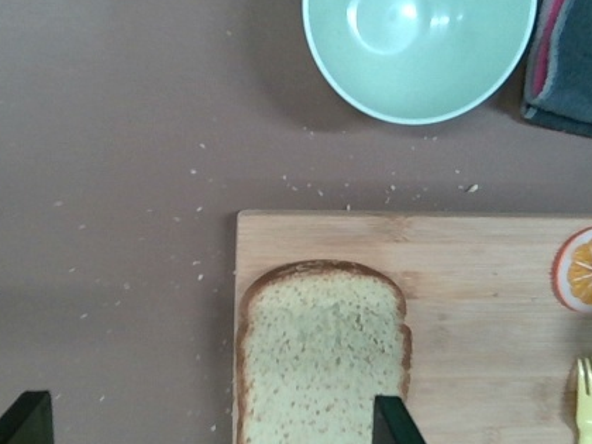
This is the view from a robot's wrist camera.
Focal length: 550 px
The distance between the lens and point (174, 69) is 31.6 cm.
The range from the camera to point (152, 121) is 32.2 cm.
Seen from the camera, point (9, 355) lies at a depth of 34.3 cm.
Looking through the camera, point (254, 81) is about 32.4 cm away.
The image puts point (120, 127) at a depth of 32.0 cm.
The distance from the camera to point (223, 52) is 31.8 cm.
